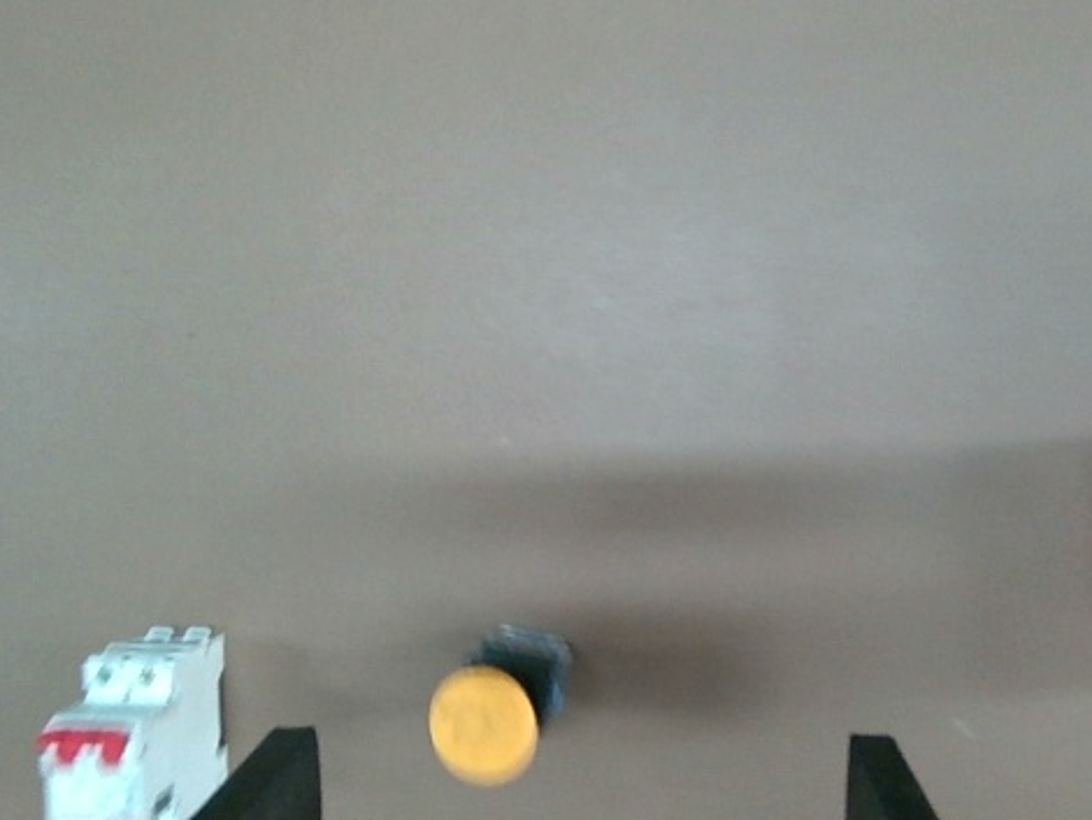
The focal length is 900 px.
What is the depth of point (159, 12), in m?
0.385
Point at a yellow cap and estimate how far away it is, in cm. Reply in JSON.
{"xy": [484, 723], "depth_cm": 31.7}
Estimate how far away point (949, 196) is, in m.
0.383
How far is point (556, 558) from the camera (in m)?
0.396
